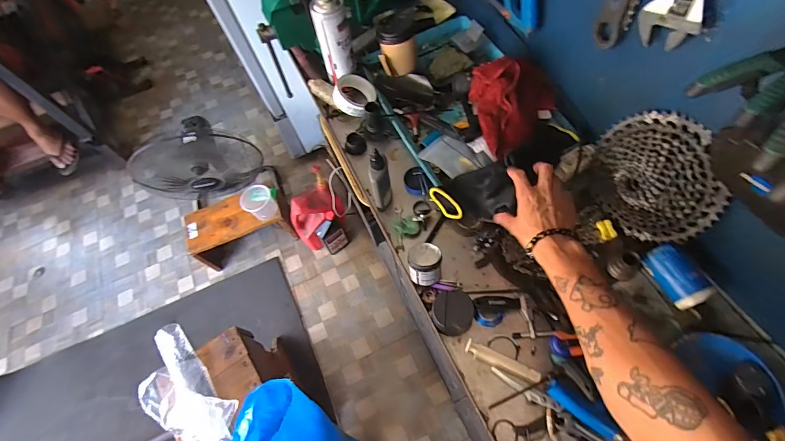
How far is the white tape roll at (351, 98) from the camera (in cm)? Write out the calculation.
Endpoints: (331, 95), (377, 95)
Physical size: about 9.7 cm
Size in the image = 377 - 331 = 46 px
Focal length: about 360 px
Distance from the camera = focal length * physical size / size in the image = 360 * 9.7 / 46 = 75.9 cm
